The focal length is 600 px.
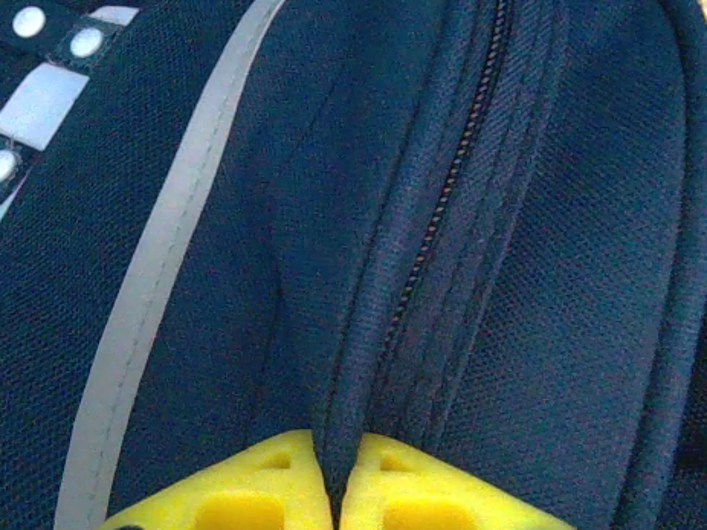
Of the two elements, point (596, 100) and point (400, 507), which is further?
point (596, 100)

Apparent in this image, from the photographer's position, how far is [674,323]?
0.088m

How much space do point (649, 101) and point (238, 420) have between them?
0.088 m

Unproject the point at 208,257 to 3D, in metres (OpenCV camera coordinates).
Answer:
(-0.028, -0.001, 0.112)

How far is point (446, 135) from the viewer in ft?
0.288

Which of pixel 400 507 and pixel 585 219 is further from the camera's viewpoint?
pixel 585 219

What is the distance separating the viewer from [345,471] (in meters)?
0.077

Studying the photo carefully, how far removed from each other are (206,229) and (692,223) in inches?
3.25

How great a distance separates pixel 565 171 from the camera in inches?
3.88

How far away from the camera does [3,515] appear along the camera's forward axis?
105 millimetres

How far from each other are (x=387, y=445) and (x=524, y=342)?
0.084ft

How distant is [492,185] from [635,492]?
48 mm

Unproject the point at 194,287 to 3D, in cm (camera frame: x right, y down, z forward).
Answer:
(-3.0, 0.4, 11.2)

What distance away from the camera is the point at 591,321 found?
0.090 meters

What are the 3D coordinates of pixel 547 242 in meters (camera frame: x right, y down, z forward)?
(0.031, -0.004, 0.095)

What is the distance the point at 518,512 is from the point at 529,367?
0.084ft

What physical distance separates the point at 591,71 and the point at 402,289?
0.180 feet

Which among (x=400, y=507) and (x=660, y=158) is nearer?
(x=400, y=507)

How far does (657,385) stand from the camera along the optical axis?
0.284 ft

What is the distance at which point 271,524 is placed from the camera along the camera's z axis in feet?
0.235

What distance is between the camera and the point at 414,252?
0.279 feet
